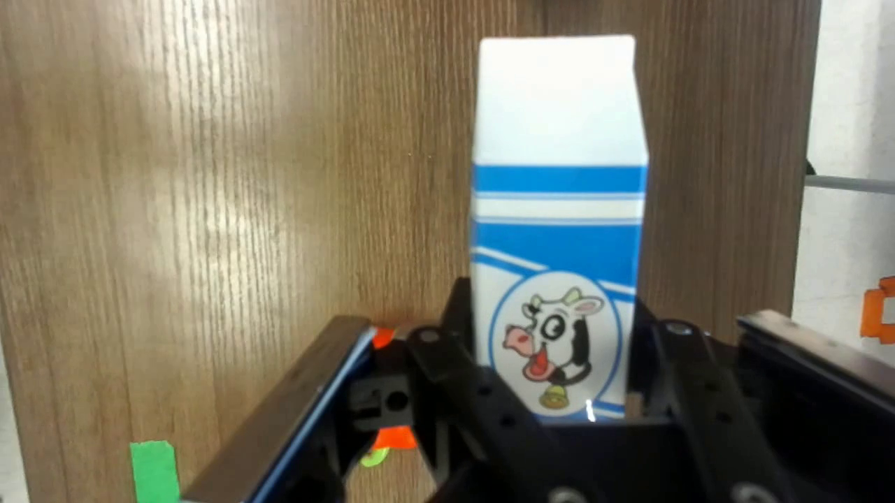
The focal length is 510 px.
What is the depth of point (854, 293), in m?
1.16
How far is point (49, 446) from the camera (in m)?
0.28
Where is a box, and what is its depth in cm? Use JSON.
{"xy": [561, 159], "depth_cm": 11.8}
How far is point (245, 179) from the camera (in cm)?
26.9
